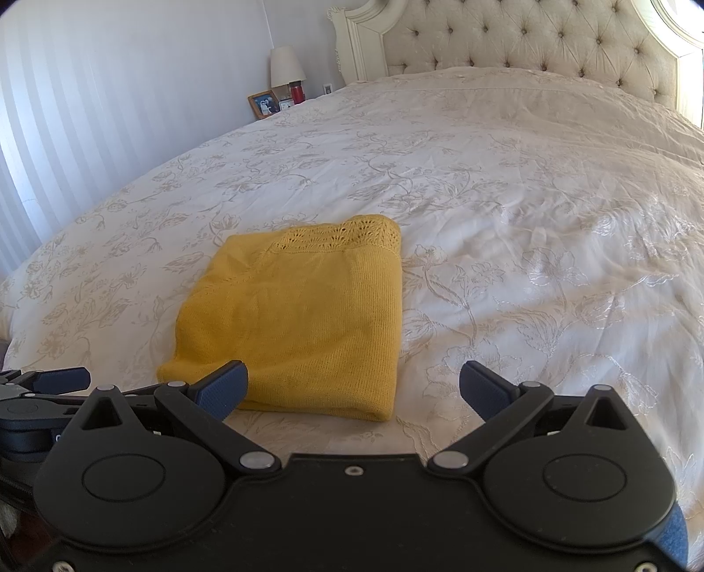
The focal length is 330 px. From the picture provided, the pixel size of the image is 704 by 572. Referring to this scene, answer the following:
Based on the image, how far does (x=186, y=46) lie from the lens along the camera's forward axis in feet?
3.82

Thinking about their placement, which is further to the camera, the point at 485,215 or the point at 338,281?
the point at 485,215

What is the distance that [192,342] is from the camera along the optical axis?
0.25 m

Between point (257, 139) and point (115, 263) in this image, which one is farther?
point (257, 139)

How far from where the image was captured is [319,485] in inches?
2.01

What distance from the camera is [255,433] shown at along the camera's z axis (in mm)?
210

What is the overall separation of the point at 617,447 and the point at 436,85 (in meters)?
1.18

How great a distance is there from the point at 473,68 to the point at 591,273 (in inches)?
42.92

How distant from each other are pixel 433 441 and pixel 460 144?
1.907ft

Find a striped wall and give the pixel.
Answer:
(88, 110)

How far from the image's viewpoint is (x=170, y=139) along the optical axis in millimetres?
1321

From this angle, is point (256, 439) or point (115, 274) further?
point (115, 274)

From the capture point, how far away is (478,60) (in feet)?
3.35

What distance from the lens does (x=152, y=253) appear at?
0.45 meters

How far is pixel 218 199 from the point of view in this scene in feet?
1.83

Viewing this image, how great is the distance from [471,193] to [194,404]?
1.455 feet

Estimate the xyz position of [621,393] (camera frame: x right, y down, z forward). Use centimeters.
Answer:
(18.6, 7.2, 16.8)

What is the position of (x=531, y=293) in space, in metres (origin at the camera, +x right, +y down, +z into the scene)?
(0.156, 0.002, 0.267)
